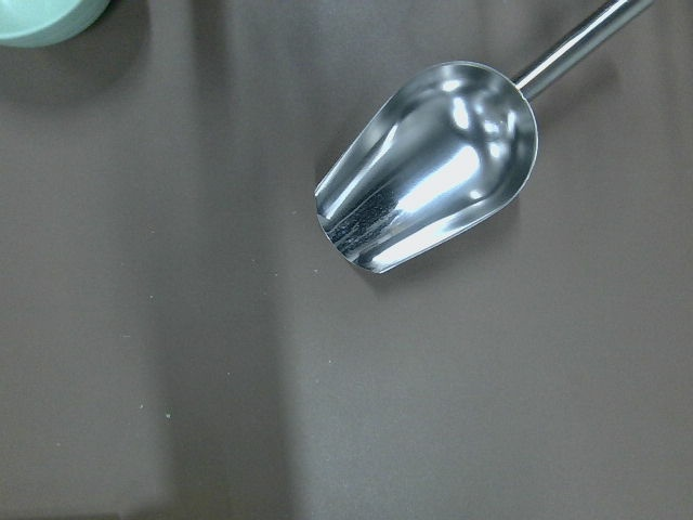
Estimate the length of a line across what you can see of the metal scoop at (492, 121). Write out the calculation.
Real size ≈ 8.3 cm
Edges: (436, 65), (533, 162)
Apparent size = √((533 - 436)² + (162 - 65)²) = 137 px
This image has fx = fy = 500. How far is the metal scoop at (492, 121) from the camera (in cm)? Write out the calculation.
Distance from the camera = focal length × real size / apparent size = 500 × 8.3 / 137 = 30.3 cm
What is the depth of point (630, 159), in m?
0.339
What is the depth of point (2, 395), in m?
0.347
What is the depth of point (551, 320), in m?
0.340
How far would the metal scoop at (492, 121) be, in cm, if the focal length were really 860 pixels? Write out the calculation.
Distance from the camera = focal length × real size / apparent size = 860 × 8.3 / 137 = 52.1 cm
